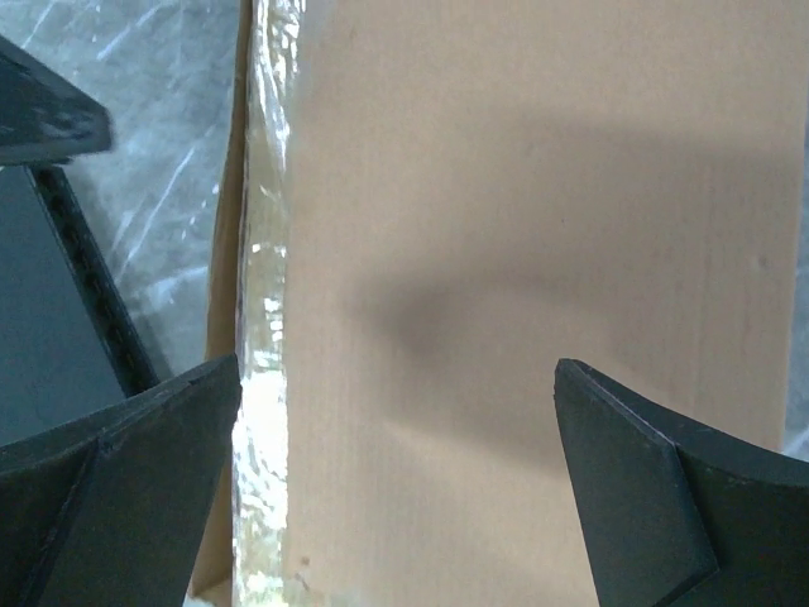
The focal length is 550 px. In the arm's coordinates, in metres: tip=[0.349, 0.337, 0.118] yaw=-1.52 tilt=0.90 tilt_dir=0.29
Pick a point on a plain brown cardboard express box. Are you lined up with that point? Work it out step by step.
Plain brown cardboard express box: at (545, 158)
Going straight down, the gripper lands at: (434, 355)
Error right in the image ≈ 0.036 m
Error up in the image ≈ 0.064 m
Image right, in the arm's axes = (cos(yaw), sin(yaw)) = (cos(-1.52), sin(-1.52)) = (0.051, -0.999)
Image up, in the arm's axes = (-sin(yaw), cos(yaw)) = (0.999, 0.051)
Move = error right · image right + error up · image up = 0.036 · (0.051, -0.999) + 0.064 · (0.999, 0.051) = (0.066, -0.033) m
Target = tip + move = (0.349, 0.337) + (0.066, -0.033) = (0.415, 0.304) m
Length of the move = √(0.066² + (-0.033)²) = 0.074 m
Lined up (within 0.02 m)? 0.074 ≥ 0.02, so no
